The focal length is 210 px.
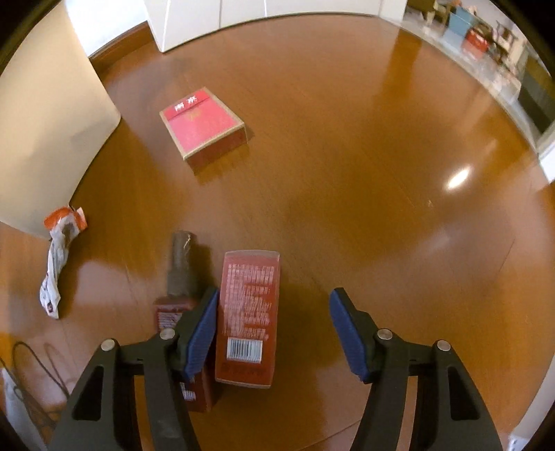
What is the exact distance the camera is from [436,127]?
0.661ft

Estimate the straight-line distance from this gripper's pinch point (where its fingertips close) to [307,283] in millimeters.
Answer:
33

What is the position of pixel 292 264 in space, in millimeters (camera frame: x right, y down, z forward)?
(13, 20, 158)

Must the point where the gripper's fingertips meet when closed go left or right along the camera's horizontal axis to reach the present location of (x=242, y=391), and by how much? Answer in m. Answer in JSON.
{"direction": "left", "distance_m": 0.025}

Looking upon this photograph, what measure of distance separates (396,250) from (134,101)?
41.2 centimetres

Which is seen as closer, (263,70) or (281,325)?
(281,325)

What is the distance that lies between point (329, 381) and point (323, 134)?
0.729 ft

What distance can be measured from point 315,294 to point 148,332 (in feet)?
0.464

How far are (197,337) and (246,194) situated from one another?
0.124 meters

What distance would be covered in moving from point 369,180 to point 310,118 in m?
0.093

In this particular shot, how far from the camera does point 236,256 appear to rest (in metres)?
0.116

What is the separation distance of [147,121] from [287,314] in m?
0.284

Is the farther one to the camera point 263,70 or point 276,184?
point 263,70

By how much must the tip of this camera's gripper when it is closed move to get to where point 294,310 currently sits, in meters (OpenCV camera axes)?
(0.013, 0.017, 0.019)

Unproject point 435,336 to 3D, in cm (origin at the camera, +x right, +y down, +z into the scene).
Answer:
(14.0, 8.7, 13.3)

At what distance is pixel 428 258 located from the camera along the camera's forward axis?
0.505ft

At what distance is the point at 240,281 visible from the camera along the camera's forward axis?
0.112m

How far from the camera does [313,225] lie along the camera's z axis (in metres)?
0.166

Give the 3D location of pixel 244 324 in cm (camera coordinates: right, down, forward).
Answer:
(-1.6, 4.6, 10.4)

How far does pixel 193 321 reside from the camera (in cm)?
8.8

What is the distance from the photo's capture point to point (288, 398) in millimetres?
128

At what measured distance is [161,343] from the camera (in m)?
0.071

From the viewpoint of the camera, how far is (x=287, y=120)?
20.2cm

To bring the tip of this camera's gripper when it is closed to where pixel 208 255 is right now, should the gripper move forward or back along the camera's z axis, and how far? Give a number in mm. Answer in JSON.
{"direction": "forward", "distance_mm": 33}

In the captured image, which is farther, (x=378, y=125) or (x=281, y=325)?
(x=378, y=125)
